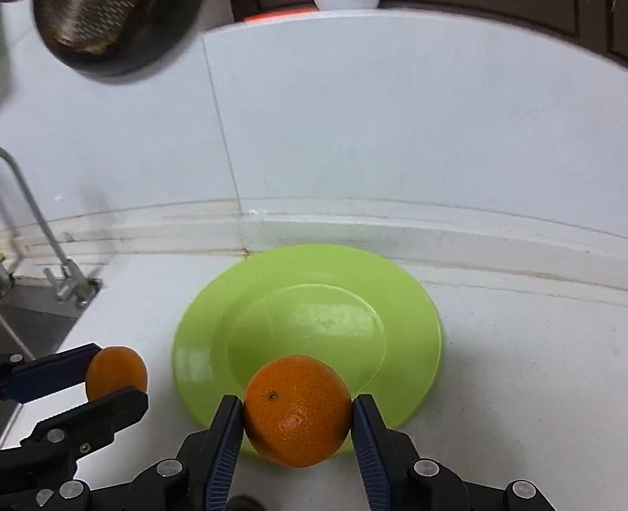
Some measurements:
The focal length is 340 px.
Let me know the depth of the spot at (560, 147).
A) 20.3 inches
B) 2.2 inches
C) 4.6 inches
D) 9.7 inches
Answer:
D) 9.7 inches
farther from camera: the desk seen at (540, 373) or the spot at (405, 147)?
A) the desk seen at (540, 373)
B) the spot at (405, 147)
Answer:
B) the spot at (405, 147)
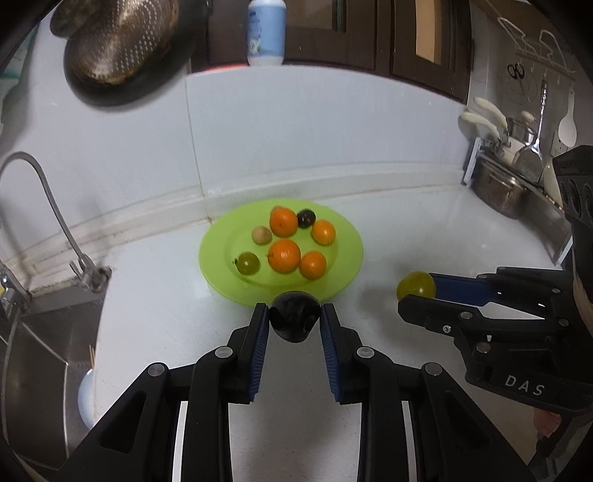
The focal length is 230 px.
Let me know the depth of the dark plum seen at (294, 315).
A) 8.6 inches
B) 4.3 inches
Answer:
B) 4.3 inches
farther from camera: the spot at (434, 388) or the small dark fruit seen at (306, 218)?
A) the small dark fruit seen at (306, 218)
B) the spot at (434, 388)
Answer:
A) the small dark fruit seen at (306, 218)
